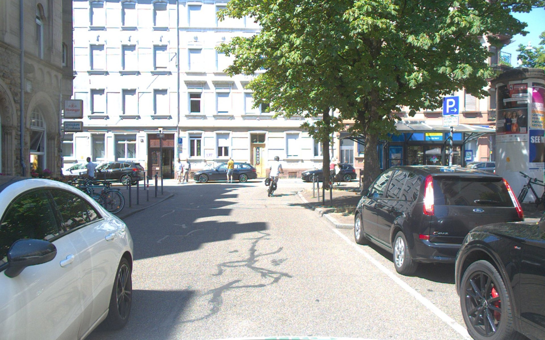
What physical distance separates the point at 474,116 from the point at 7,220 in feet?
139

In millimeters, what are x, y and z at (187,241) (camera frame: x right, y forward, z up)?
(-1846, 9421, -1460)

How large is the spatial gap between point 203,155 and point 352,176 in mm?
12828

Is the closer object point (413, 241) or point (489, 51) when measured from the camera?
point (413, 241)

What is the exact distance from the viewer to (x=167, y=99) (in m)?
39.2

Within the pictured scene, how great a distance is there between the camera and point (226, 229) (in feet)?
36.3

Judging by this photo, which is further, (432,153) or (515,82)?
(432,153)

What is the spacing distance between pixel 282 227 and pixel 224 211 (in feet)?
13.3

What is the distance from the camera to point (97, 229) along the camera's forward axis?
3.89m

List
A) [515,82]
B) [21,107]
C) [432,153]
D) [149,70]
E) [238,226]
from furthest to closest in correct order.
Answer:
[149,70] > [432,153] > [21,107] > [515,82] > [238,226]

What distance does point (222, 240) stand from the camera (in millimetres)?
9518

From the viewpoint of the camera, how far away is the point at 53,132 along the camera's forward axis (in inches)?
768

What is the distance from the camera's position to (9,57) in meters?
16.0

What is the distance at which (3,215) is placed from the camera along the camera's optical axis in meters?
2.64

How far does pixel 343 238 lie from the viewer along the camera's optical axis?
10.0 m

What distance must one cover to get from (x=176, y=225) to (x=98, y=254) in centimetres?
840

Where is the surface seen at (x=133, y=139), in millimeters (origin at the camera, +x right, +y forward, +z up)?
(-12306, 39325, 2266)

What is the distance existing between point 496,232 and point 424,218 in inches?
91.3

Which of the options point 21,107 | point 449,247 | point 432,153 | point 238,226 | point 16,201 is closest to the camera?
point 16,201

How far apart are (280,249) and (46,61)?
15369mm

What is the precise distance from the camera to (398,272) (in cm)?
677

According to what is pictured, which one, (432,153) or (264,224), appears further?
(432,153)

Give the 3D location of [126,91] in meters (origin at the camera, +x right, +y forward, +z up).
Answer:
(-12.79, 39.06, 6.14)
